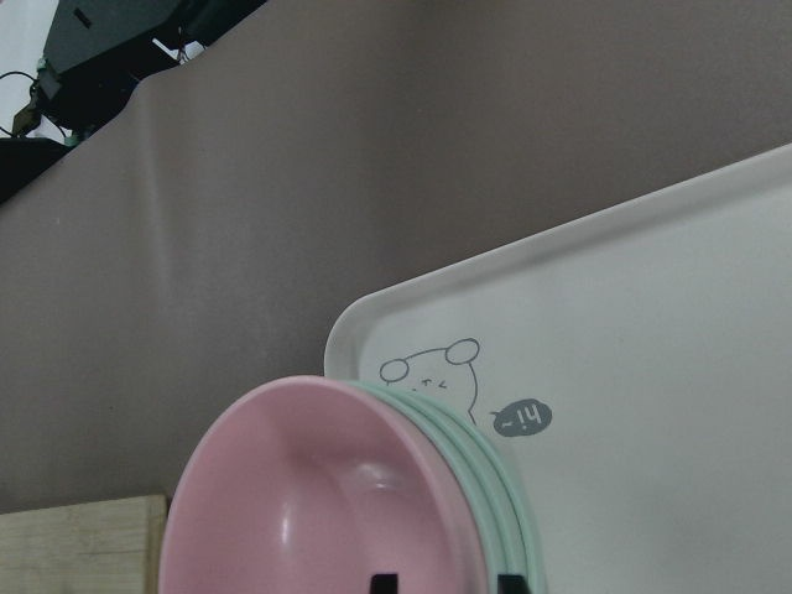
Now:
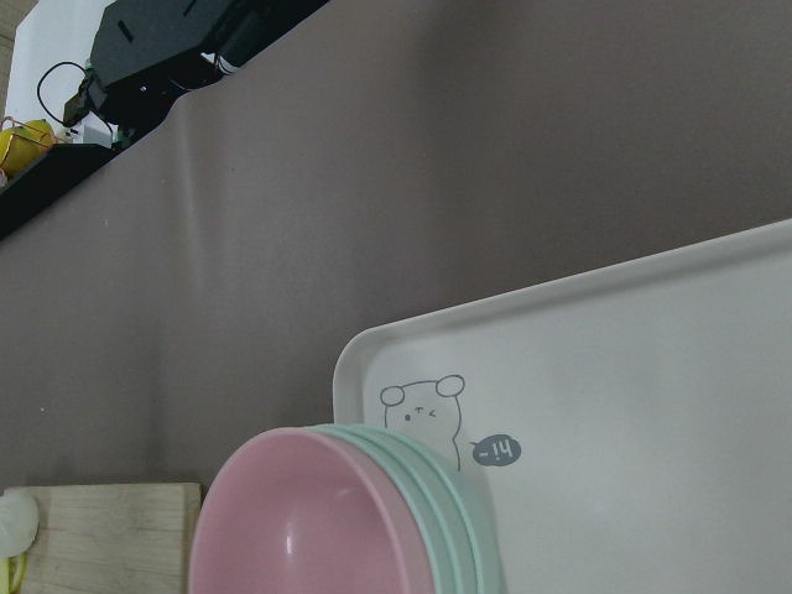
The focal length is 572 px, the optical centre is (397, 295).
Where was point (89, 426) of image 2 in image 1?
[34, 444]
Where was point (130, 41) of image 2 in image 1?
[88, 27]
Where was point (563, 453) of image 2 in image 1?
[603, 412]
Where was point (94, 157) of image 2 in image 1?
[45, 155]
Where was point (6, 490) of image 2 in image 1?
out of view
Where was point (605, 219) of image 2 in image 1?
[631, 153]
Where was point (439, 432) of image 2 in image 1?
[452, 405]
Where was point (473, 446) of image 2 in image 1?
[494, 416]
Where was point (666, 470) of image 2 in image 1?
[728, 418]
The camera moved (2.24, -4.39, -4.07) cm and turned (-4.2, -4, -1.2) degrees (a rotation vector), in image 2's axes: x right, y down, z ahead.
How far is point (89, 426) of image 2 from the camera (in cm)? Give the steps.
Match in image 1: (34, 444)
Lens distortion: small
With the camera's turn undone = (34, 444) rotated by (4.2, 4, 1.2) degrees = (90, 388)
Parallax in y = 388 − 426 = -38 px
Pixels from centre = 388 − 295 = 93 px
Depth = (focal length × move down − pixels from centre × move ahead) ÷ parallax = (572 × (-4.39) − 93 × (-4.07)) ÷ (-38) = (-2511.08 − (-378.51)) ÷ (-38) = -2132.57 ÷ (-38) = 56.1 cm
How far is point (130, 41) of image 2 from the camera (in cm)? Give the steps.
Match in image 1: (88, 27)
Lens distortion: small
With the camera's turn undone = (88, 27) rotated by (4.2, 4, 1.2) degrees = (133, -22)
Parallax in y = -22 − 41 = -63 px
Pixels from centre = -22 − 295 = -317 px
Depth = (focal length × move down − pixels from centre × move ahead) ÷ parallax = (572 × (-4.39) − (-317) × (-4.07)) ÷ (-63) = (-2511.08 − 1290.19) ÷ (-63) = -3801.27 ÷ (-63) = 60.3 cm
